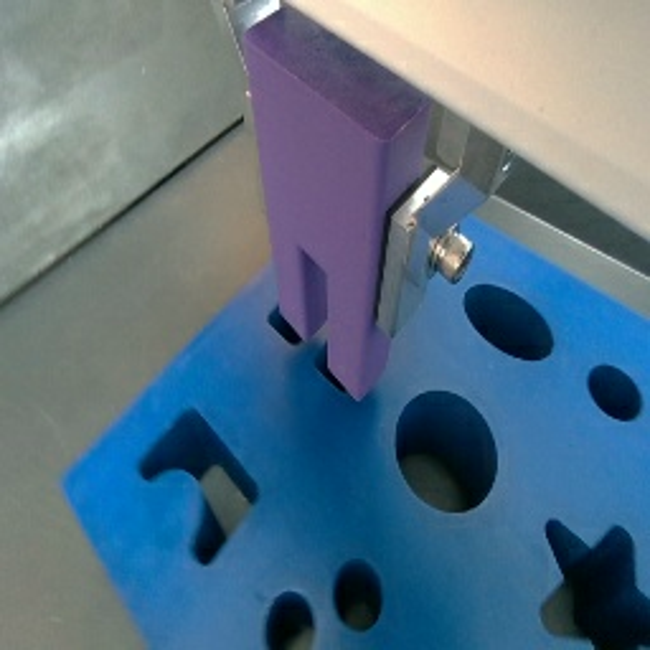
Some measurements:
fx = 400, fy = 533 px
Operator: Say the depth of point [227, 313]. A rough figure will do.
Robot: 214 mm
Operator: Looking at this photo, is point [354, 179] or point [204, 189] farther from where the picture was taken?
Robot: Point [204, 189]
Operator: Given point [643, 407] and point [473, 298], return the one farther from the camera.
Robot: Point [473, 298]
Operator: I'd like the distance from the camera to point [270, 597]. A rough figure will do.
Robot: 146 mm
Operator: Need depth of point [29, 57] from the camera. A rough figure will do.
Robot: 307 mm
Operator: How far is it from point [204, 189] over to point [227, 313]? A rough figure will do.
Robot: 165 mm
